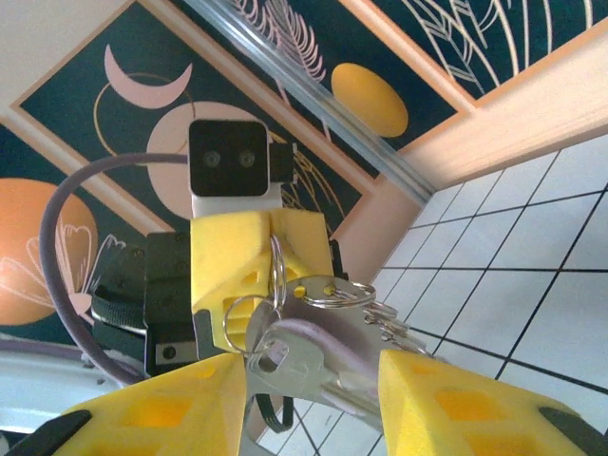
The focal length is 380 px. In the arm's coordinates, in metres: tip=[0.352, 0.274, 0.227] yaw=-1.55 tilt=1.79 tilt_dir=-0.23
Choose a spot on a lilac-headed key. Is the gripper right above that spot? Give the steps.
Lilac-headed key: pixel (334, 349)
Where the gripper would land: below the picture
Gap right in the picture: about 0.004 m
Gap up in the picture: about 0.014 m
Picture right, in the arm's axes = (cos(yaw), sin(yaw)) = (cos(-1.55), sin(-1.55)) = (0.021, -1.000)
Picture up, in the arm's axes = (-sin(yaw), cos(yaw)) = (1.000, 0.021)
Move = gap right * picture right + gap up * picture up = 0.004 * (0.021, -1.000) + 0.014 * (1.000, 0.021) = (0.014, -0.004) m
Target = tip + move = (0.352, 0.274) + (0.014, -0.004) = (0.366, 0.270) m
Distance to move = sqrt(0.014^2 + (-0.004)^2) = 0.015 m
Lined up (within 0.02 m)? 0.015 < 0.02, so yes
